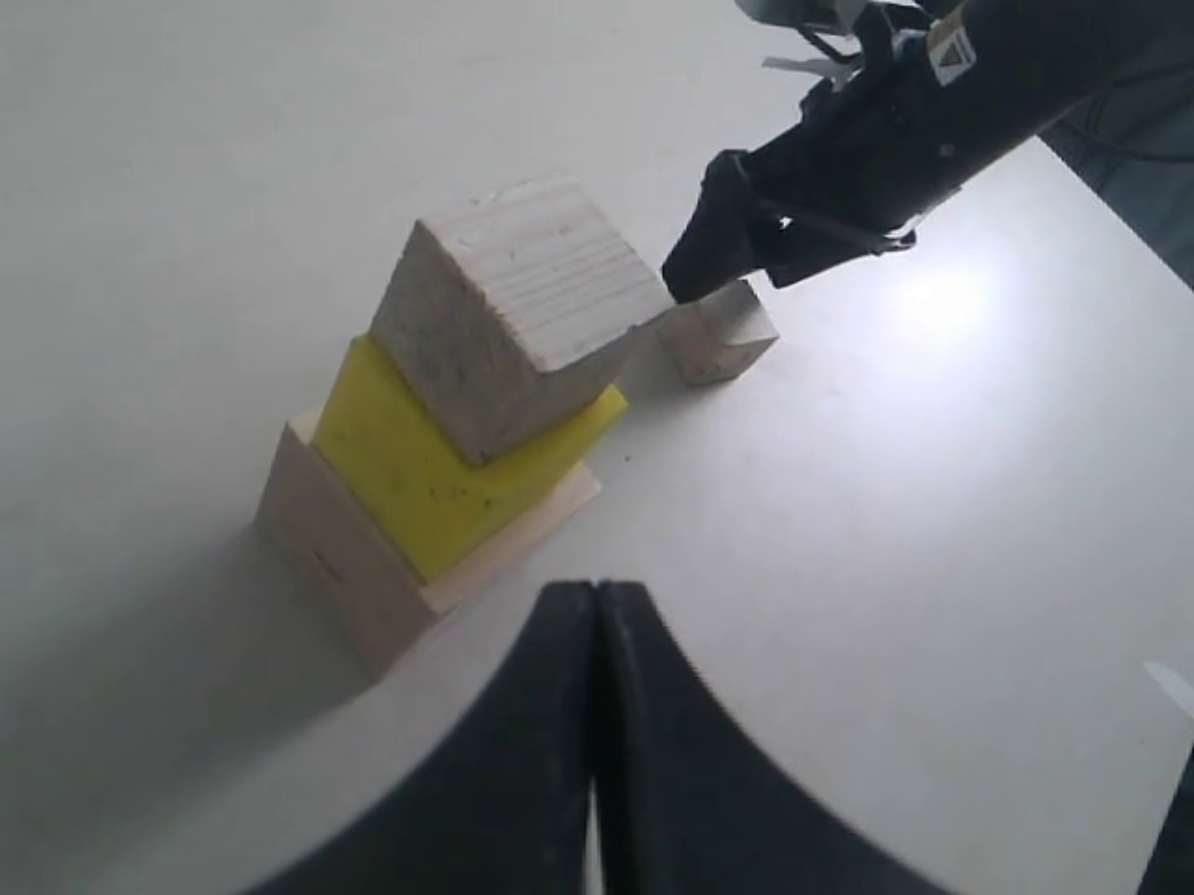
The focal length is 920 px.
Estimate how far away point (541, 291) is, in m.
0.219
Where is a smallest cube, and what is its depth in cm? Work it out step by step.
Position in the image: (719, 336)
Edges: (674, 360), (764, 311)
Apparent span = sqrt((764 - 674)^2 + (360 - 311)^2) = 102 px
True span ≈ 5.2 cm
Depth = focal length * true span / apparent span = 920 * 5.2 / 102 = 46.9 cm
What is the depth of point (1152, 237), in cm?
182.3
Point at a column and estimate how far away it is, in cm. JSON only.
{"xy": [467, 429], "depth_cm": 23.7}
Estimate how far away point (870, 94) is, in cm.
33.9
